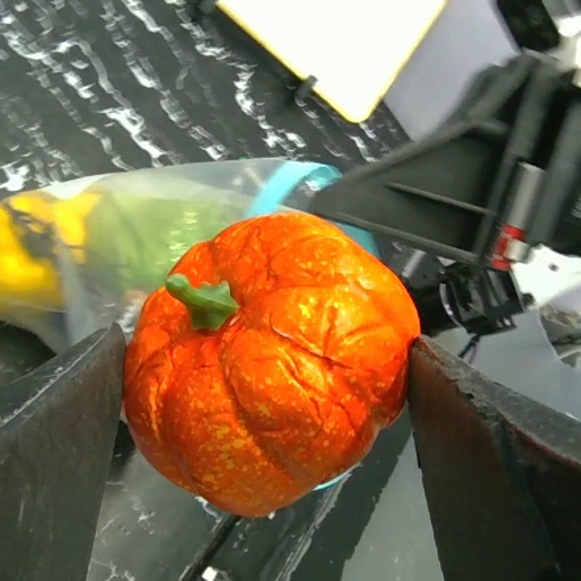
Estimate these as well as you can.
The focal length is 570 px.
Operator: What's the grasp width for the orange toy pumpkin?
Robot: 59 millimeters.
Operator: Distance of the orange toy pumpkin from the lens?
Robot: 122 millimeters.
